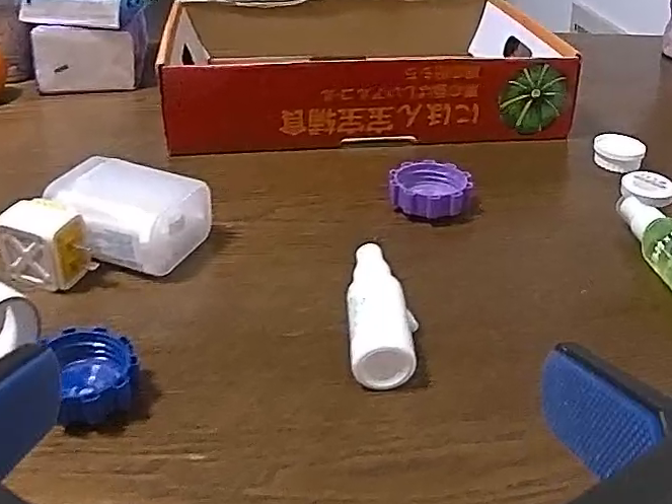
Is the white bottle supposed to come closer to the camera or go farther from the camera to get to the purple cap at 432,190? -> farther
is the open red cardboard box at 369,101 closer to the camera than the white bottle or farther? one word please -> farther
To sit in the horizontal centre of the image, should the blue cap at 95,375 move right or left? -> right
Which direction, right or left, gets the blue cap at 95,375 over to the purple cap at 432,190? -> right
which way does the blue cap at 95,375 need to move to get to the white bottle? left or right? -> right
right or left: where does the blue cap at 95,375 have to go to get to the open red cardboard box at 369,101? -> right
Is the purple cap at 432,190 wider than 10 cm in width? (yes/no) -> no
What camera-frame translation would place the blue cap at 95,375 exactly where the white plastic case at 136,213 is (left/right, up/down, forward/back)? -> 0.0 cm right / 6.7 cm up / 9.3 cm forward
